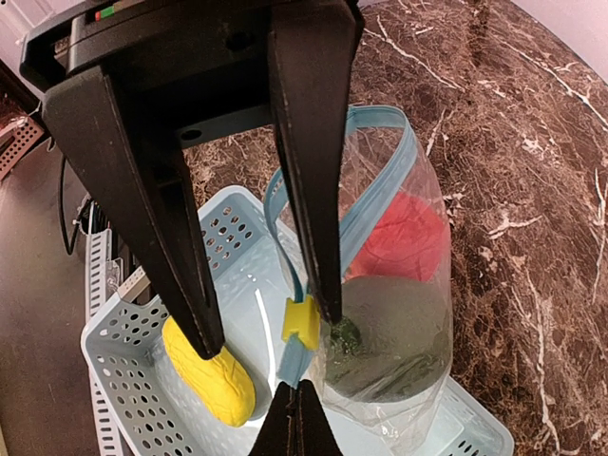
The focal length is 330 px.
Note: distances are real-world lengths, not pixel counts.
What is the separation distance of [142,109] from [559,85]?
524 millimetres

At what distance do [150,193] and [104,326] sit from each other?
0.805ft

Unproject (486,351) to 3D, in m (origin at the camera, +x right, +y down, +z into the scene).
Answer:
(0.168, 0.108, 0.238)

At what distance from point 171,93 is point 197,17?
36 mm

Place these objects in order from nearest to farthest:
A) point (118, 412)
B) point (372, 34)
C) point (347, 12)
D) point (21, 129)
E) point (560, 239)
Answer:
point (347, 12)
point (118, 412)
point (560, 239)
point (372, 34)
point (21, 129)

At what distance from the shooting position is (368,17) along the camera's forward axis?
0.478 metres

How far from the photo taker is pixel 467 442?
18.6 centimetres

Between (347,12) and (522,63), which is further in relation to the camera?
(522,63)

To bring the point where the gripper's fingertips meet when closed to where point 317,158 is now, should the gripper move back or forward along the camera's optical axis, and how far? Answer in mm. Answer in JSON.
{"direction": "back", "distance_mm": 24}

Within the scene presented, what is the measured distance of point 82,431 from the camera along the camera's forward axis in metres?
0.280

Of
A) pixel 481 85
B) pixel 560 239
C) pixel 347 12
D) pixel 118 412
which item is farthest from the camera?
pixel 481 85

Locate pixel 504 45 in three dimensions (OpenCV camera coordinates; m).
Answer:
(0.334, -0.292, 0.386)

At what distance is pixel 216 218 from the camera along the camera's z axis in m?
0.268

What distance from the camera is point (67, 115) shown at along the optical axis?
0.192 feet

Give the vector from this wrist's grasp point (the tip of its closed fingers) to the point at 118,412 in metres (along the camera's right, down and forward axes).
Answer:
(-0.142, 0.095, 0.112)

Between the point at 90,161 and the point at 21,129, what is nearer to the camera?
the point at 90,161

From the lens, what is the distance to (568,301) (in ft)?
0.757

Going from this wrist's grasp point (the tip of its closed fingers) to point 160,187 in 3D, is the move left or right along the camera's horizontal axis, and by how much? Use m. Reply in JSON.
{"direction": "left", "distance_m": 0.044}

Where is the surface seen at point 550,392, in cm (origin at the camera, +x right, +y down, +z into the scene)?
(22.9, 14.7, 20.3)

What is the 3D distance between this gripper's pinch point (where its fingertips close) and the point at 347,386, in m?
0.029

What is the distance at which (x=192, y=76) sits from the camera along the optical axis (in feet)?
0.285

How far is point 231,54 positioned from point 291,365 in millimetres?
84

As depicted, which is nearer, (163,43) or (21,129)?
(163,43)

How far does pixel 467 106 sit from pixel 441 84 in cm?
5.2

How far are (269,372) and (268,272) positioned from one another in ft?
0.314

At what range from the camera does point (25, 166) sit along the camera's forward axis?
0.556m

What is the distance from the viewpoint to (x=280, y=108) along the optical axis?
0.067m
